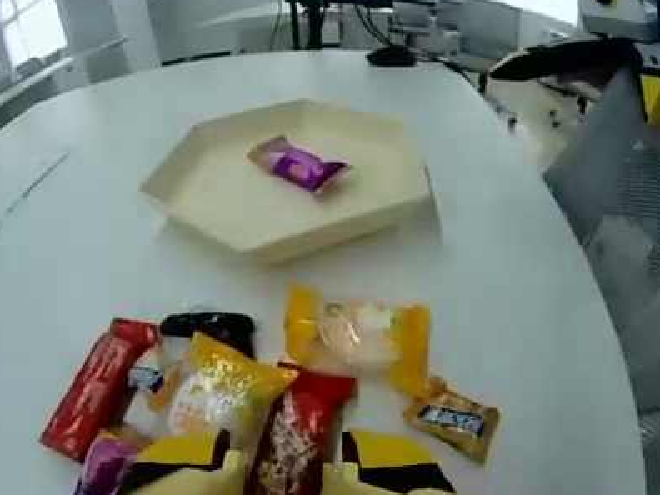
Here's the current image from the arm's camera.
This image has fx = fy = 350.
[request] Okay, the spot at pixel (329, 149) versus the spot at pixel (300, 90): which one's closer to the camera?
[reply] The spot at pixel (329, 149)
[request] Okay, the spot at pixel (450, 52) versus the spot at pixel (180, 384): which one's closer to the camera?
[reply] The spot at pixel (180, 384)
[request] Okay, the spot at pixel (44, 369) versus the spot at pixel (20, 74): which one's closer to the camera?
[reply] The spot at pixel (44, 369)
[request] Estimate the camera's range to the spot at pixel (409, 15).
[reply] Approx. 3252 millimeters
[request] Give me the direct distance from the spot at pixel (409, 15) to the spot at pixel (329, 149).
[reply] Approx. 3981 millimeters
[request] Can you estimate how far the spot at pixel (44, 369) is from the spot at pixel (180, 384)?
[reply] Approx. 106 millimeters
